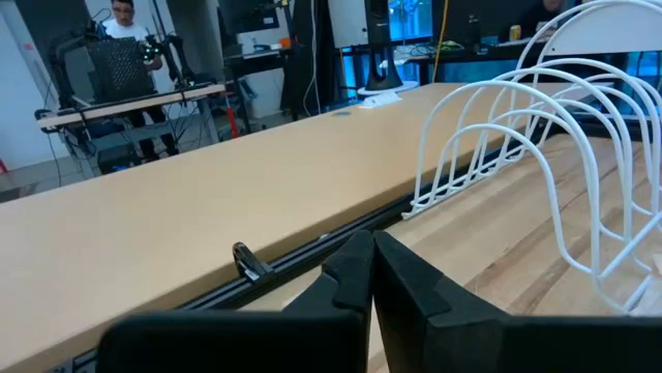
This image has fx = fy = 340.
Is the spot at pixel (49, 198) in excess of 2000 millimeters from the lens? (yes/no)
No
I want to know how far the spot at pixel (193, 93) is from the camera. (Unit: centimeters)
Depth: 253.3 centimeters.
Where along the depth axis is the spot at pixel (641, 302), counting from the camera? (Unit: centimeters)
Maybe 28.8 centimeters.
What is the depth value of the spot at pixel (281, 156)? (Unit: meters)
Close to 0.851 meters.
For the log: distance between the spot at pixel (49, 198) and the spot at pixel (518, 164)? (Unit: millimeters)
Roughly 1042 millimeters.
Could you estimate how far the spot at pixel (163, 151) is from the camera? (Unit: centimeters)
That's 292.3 centimeters.
